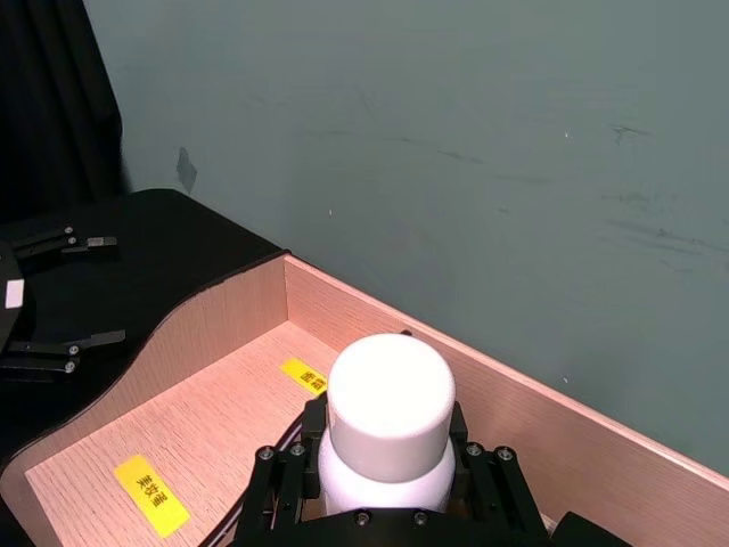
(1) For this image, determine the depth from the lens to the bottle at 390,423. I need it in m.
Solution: 0.110 meters.
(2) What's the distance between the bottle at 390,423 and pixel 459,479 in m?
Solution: 0.040 meters.
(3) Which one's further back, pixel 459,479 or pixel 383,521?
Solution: Pixel 459,479.
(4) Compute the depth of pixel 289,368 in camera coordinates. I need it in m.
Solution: 0.288 meters.
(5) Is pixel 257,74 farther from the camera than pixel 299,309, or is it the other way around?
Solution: Pixel 257,74.
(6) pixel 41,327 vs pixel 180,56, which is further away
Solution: Pixel 180,56.
